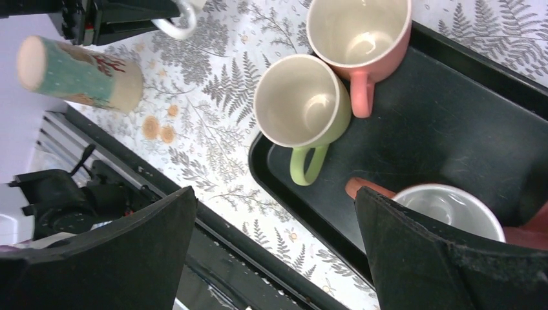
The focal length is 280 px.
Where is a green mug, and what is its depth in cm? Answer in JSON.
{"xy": [304, 106], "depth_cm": 33.6}
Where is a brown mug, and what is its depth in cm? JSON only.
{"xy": [446, 209], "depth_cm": 26.7}
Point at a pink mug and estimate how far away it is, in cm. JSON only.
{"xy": [358, 32], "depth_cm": 30.7}
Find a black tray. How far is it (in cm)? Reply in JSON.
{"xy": [452, 110], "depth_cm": 28.0}
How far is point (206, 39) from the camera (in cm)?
41.5
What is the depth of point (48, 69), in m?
0.35
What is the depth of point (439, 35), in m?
0.27
